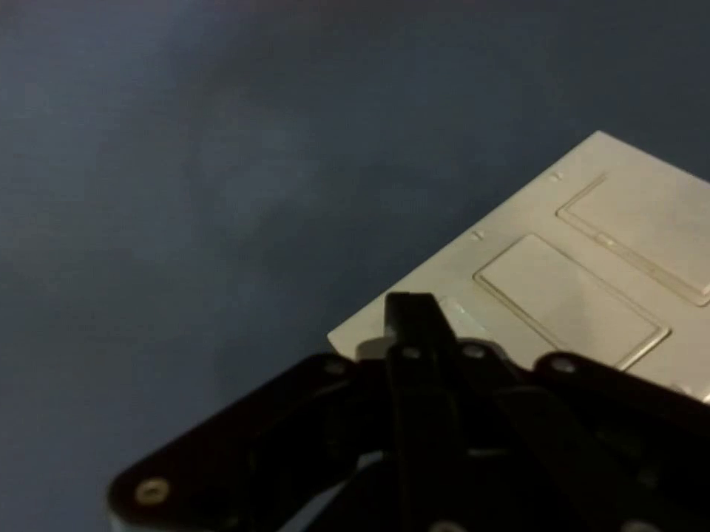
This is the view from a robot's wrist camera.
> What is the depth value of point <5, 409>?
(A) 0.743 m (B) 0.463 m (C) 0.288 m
C
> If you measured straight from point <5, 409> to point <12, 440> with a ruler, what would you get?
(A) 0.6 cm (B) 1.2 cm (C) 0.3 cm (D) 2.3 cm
D
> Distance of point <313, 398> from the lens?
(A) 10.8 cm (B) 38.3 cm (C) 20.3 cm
A
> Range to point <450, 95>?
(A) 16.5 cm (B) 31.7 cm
B
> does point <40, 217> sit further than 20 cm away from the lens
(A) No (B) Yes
B
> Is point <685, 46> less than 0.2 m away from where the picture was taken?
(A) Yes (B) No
B
